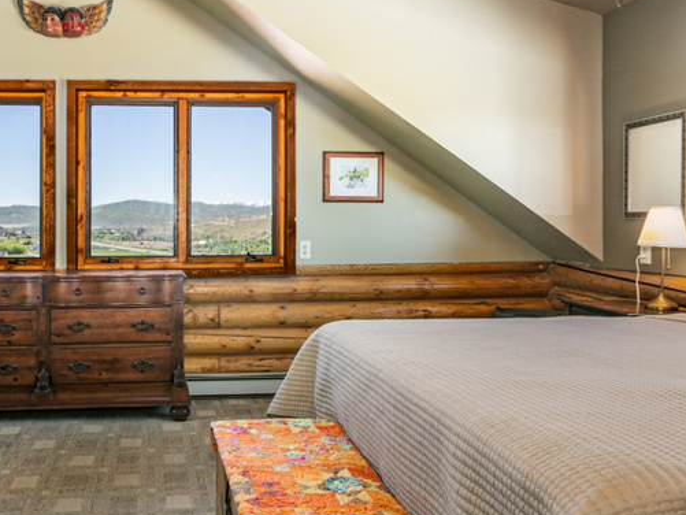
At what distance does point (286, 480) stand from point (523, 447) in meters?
0.79

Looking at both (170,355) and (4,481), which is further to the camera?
(170,355)

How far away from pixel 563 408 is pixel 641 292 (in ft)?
11.2

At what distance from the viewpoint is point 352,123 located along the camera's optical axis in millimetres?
5343

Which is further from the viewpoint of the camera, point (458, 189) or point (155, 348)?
point (458, 189)

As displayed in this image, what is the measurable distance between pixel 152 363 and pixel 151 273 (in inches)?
22.8

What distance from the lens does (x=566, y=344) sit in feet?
9.06

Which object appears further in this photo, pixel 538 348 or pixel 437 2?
pixel 437 2

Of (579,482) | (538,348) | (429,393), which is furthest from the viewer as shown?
(538,348)

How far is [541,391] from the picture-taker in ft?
6.26

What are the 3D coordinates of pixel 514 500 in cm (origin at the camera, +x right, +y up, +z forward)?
(32, -46, 138)

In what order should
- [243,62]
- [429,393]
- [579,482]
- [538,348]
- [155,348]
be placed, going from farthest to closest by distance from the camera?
[243,62]
[155,348]
[538,348]
[429,393]
[579,482]

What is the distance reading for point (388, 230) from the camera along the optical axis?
544cm

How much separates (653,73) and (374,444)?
3664 mm

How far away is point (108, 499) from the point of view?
290cm

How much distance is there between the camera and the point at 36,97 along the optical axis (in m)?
4.76

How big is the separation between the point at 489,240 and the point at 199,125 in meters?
2.39

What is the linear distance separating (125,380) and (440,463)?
301 cm

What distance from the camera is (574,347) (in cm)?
270

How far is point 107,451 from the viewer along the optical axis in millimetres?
3588

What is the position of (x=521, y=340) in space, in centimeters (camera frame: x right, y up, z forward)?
(66, -32, 283)

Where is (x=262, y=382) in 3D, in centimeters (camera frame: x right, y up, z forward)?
(-61, -93, 511)

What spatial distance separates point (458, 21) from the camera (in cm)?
494
